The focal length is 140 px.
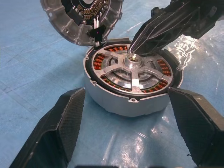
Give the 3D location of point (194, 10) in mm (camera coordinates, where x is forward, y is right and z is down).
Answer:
(119, 71, -64)

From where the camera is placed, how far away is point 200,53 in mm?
211

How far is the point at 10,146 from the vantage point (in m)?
0.101

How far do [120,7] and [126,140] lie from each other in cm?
13.6

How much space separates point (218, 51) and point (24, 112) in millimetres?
280

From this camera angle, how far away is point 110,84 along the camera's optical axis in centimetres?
11.3

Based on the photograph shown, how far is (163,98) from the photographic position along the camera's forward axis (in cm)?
11.0

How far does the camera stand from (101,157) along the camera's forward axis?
102mm

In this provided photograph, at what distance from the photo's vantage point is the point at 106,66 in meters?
0.128

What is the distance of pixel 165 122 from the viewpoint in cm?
12.5

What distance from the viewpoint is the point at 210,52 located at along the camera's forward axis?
21.5 centimetres

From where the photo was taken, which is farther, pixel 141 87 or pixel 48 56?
pixel 48 56

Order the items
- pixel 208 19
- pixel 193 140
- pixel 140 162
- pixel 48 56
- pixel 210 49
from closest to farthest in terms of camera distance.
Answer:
pixel 193 140
pixel 140 162
pixel 208 19
pixel 48 56
pixel 210 49

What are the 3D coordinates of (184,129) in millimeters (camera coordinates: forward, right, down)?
(82, 43, 27)

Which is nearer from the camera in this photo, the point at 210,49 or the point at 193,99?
the point at 193,99

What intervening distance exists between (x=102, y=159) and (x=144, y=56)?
100mm

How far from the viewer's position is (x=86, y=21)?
12.9 cm

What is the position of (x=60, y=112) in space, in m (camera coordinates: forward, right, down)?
(0.068, -0.026, 0.014)

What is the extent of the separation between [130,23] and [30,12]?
0.204 metres

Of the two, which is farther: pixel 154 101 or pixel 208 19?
pixel 208 19

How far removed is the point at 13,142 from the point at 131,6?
352 millimetres

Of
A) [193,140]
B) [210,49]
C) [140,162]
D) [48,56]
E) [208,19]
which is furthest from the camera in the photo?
[210,49]

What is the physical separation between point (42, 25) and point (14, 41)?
0.201 ft
